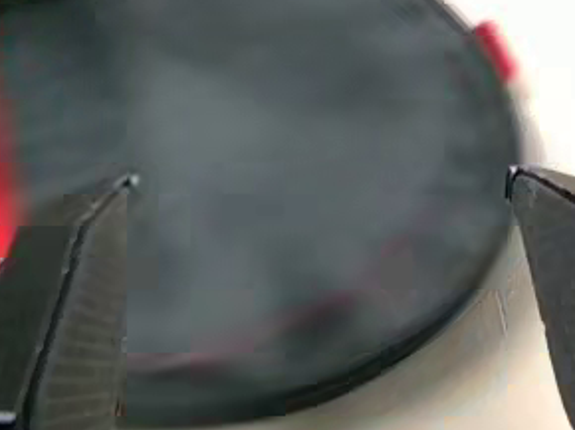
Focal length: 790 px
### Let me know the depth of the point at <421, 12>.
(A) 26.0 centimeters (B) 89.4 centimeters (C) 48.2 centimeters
(A)

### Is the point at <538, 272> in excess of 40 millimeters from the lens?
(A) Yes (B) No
(A)

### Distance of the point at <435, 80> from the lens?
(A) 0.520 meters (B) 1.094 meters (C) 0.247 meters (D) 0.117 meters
(C)

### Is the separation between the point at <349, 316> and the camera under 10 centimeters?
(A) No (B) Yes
(A)

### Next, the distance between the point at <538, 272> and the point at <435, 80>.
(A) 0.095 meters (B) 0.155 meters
(B)

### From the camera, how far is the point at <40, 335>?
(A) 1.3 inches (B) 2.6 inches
(B)

